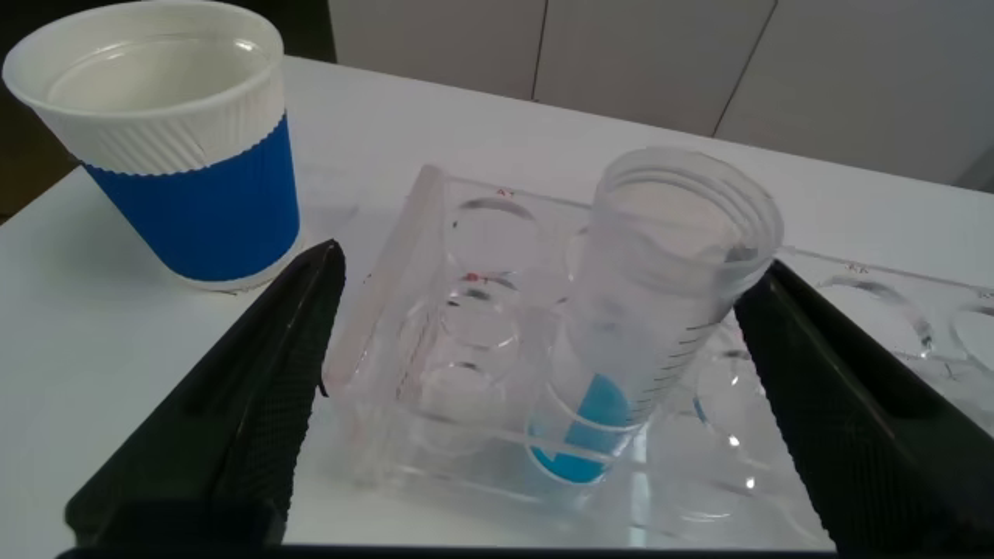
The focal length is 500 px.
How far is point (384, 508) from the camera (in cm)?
16.1
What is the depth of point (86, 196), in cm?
24.0
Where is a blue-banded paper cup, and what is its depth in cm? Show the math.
Position in the image: (146, 78)
Edge pixels: (107, 194), (280, 40)
Size in pixels = sqrt((280 - 107)^2 + (194 - 40)^2) = 232 px
Real size ≈ 7.7 cm
Depth = focal length * real size / size in pixels = 500 * 7.7 / 232 = 16.6 cm
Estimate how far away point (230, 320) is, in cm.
20.2
